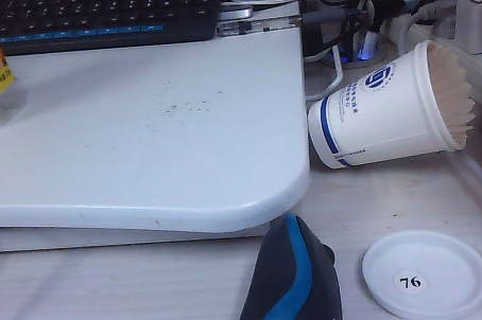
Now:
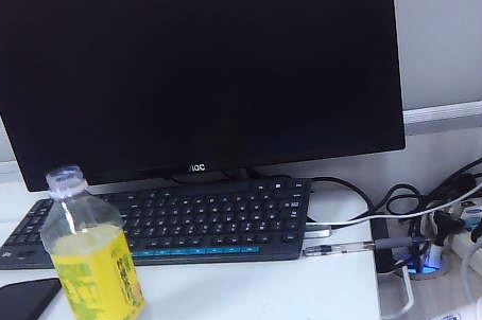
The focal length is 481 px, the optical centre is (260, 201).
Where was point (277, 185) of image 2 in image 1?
out of view
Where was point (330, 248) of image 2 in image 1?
[250, 25]
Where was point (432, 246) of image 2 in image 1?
[367, 33]
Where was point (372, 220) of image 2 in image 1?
[301, 2]
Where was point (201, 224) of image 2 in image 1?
[91, 2]
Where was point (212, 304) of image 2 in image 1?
[104, 85]
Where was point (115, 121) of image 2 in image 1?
out of view
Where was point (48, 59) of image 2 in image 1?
out of view
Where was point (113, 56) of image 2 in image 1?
out of view
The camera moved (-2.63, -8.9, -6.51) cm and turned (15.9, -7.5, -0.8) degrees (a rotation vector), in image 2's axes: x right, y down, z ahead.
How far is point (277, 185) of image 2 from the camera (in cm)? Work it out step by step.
Same point in image 1: out of view, so can't triangulate
Depth ≈ 64.0 cm
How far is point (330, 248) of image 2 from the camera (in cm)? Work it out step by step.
Same point in image 1: (250, 25)
Lens distortion: small
With the camera's turn undone = (250, 25) rotated by (-15.9, 7.5, 0.8) degrees = (314, 166)
Shift in y = 166 - 248 = -82 px
Pixels from centre = 166 - 201 = -35 px
Depth = (focal length * move down - pixels from centre * move ahead) / shift = (481 * (-8.9) - (-35) * (-6.51)) / (-82) = (-4280.9 - 227.85) / (-82) = -4508.75 / (-82) = 55.0 cm
